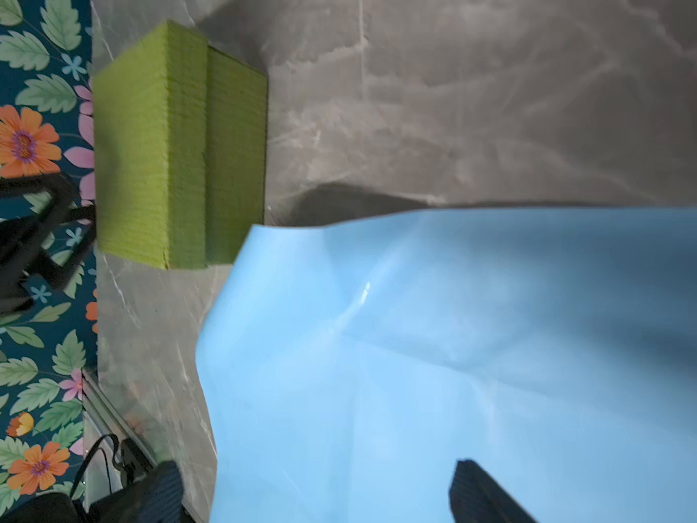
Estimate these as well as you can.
On which side, left or right, of the fingers is the slate-blue paper seen at (551, 343)?
Answer: Right.
The slate-blue paper seen at (551, 343) is how far from the camera? [centimeters] A rough figure will do.
Answer: Roughly 14 centimeters.
